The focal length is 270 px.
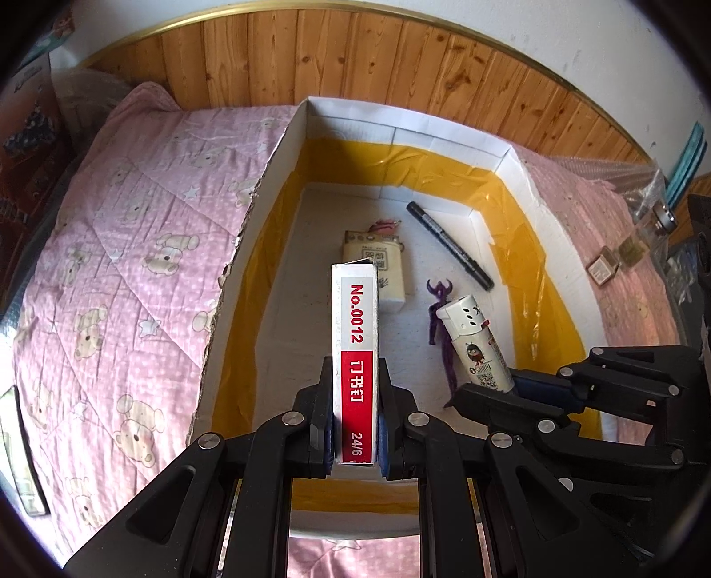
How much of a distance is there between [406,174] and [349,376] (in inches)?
10.22

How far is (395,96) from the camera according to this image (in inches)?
17.18

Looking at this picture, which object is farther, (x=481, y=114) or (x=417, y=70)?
(x=481, y=114)

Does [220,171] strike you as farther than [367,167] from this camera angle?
Yes

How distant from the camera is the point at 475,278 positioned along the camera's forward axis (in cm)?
27.2

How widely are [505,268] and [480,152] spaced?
12.6 cm

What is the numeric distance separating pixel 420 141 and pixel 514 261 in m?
0.15

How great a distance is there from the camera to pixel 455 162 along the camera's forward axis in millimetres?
256

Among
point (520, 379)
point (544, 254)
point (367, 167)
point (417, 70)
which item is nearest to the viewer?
point (520, 379)

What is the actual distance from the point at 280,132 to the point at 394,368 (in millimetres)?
386

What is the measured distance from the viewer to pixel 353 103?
8.35 inches

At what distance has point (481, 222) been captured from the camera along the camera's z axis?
30.6 centimetres

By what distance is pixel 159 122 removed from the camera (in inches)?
14.25

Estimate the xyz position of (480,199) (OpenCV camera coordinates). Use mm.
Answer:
(156, -116, 294)

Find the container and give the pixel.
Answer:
(249, 248)

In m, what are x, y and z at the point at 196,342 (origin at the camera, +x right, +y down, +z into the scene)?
(-0.133, 0.041, 0.206)

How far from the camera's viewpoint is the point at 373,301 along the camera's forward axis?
8.4 centimetres

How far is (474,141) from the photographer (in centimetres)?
23.0
